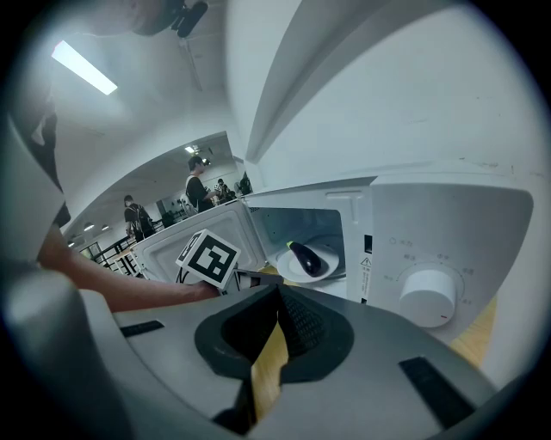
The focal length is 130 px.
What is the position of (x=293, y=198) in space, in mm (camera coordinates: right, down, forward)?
(21, -34, 186)

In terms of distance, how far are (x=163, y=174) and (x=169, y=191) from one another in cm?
55.5

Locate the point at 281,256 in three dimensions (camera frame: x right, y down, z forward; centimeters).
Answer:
(0.8, 10.7, 38.6)

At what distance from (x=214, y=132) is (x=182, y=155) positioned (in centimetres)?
205.2

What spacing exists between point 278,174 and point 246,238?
1.124m

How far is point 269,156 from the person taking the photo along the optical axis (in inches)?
54.92

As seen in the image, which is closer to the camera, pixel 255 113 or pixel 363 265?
pixel 363 265

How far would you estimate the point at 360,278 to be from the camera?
13.9cm

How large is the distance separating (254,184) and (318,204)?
94.43 inches

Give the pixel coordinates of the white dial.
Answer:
(426, 296)

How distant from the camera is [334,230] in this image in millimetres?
445

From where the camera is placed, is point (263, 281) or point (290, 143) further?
point (290, 143)

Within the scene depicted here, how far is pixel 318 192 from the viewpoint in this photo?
0.144 meters

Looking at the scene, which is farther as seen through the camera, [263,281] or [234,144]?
[234,144]

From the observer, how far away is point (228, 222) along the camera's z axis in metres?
0.351

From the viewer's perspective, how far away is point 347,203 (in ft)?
0.394

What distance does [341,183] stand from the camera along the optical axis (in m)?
0.116

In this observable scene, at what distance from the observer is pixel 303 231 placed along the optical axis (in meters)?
0.492
